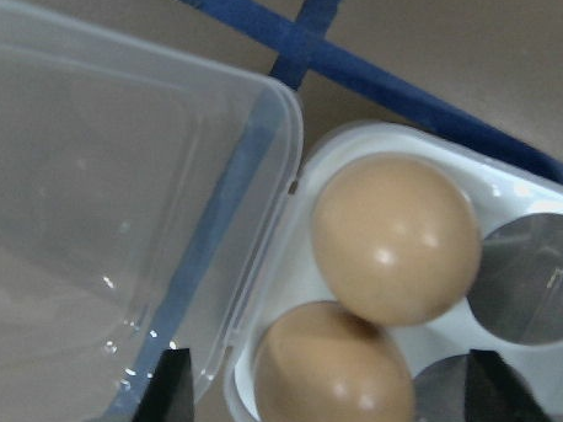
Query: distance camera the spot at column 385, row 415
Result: 14.3 centimetres
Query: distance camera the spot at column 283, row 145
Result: 17.7 centimetres
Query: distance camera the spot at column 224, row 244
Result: 18.5 centimetres
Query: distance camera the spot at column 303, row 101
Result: 17.7 centimetres
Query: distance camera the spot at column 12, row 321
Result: 19.7 centimetres
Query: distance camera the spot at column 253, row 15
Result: 17.0 centimetres
